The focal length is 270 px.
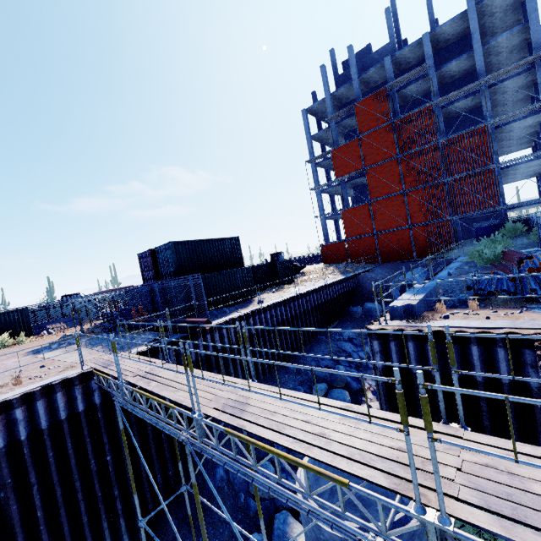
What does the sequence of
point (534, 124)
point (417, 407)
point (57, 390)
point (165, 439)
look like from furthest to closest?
point (534, 124)
point (165, 439)
point (57, 390)
point (417, 407)

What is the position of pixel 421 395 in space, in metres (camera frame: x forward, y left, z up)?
(2.46, -1.37, -1.14)

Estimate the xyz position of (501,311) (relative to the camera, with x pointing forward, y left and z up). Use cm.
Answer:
(795, -679, -120)

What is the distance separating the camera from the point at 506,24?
1166 inches

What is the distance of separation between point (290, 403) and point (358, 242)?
32567 millimetres

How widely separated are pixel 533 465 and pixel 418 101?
42285mm

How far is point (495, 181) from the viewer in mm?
25516

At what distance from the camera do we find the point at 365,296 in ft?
83.6

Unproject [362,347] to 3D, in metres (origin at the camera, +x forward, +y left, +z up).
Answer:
(19.38, -6.57, -5.54)

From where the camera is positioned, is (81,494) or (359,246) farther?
(359,246)

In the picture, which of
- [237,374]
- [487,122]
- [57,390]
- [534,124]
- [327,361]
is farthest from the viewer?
[534,124]

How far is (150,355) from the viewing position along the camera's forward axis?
11383mm

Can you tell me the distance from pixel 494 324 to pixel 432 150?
27887 millimetres

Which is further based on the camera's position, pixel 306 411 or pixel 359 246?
pixel 359 246

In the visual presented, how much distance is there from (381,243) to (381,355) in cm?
2734

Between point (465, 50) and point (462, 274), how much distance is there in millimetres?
30832

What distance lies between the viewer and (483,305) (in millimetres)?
8680

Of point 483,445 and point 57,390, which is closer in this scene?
point 483,445

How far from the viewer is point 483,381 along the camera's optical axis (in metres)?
6.80

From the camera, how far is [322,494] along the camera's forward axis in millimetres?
8617

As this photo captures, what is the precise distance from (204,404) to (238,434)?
1.38m

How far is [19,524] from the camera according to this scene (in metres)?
7.95

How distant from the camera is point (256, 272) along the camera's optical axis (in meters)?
24.6
